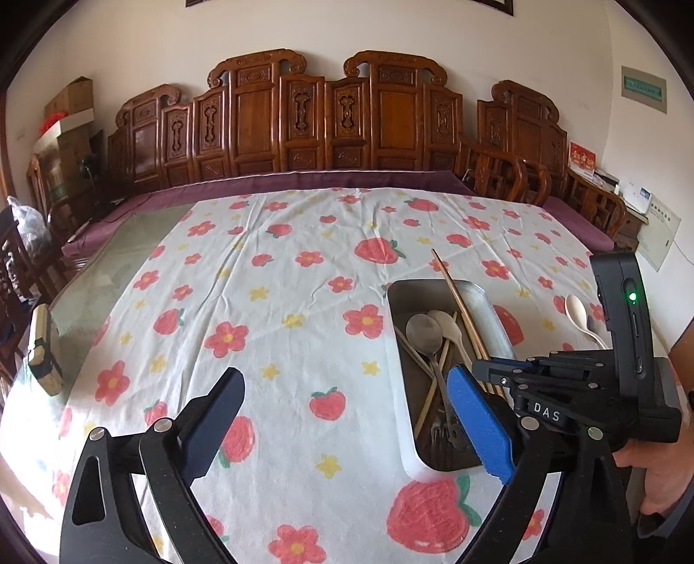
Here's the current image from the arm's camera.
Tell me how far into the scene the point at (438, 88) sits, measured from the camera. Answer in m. 0.982 meters
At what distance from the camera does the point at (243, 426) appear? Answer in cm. 21.9 centimeters
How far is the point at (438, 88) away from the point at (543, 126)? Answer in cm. 71.5 centimeters
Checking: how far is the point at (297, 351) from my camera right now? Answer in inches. 11.4 inches
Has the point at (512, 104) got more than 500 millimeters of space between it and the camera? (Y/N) Y
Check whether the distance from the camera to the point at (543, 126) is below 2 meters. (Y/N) Y
